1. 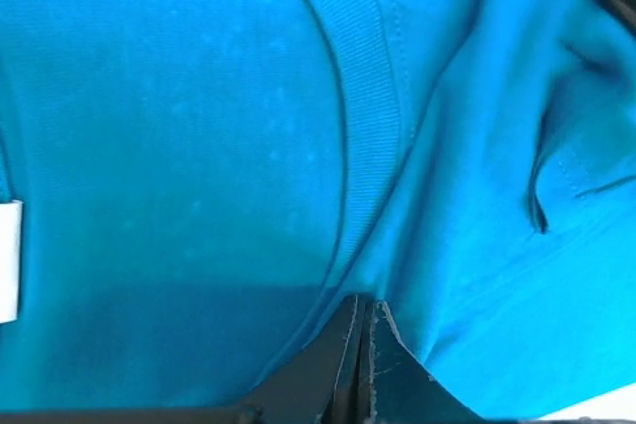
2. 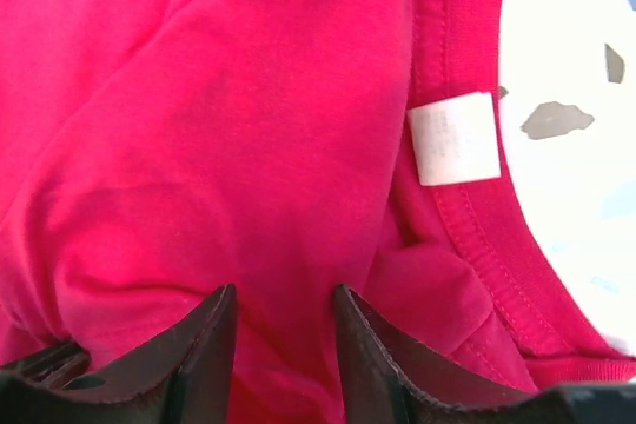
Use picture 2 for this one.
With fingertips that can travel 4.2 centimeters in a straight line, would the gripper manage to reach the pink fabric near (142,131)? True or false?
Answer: false
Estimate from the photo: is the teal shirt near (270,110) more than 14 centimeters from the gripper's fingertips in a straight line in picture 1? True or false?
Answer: false
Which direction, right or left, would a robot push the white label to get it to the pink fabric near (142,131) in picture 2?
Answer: left
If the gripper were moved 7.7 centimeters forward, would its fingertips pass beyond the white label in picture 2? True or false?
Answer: true
